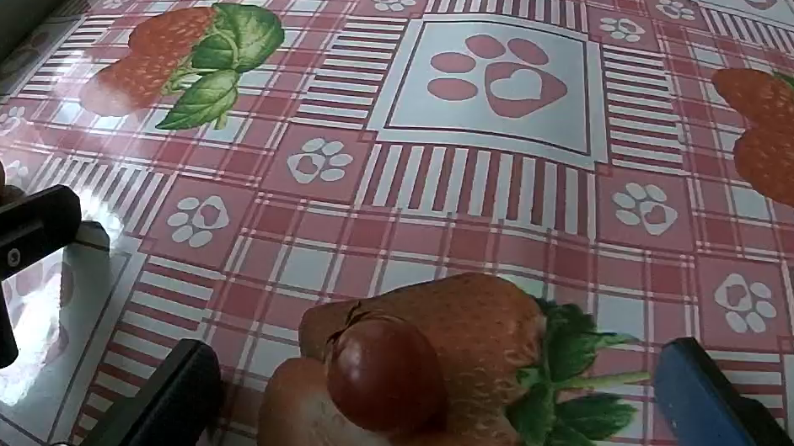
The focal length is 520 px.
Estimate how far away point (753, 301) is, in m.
0.12
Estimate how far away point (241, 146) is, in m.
0.16
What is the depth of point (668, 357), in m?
0.10
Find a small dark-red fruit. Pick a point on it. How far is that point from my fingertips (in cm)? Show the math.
Where the fingertips would meet: at (439, 343), depth ≈ 12.9 cm
Small dark-red fruit: at (385, 374), depth ≈ 9.4 cm
Forward = object depth − fingertip depth = 9.4 − 12.9 = -3.5 cm
Right of the fingertips ≈ -1.1 cm
Down from the fingertips ≈ -0.3 cm
Total distance = √(forward² + right² + down²) = √((-3.5)² + (-1.1)² + (-0.3)²) = 3.7 cm
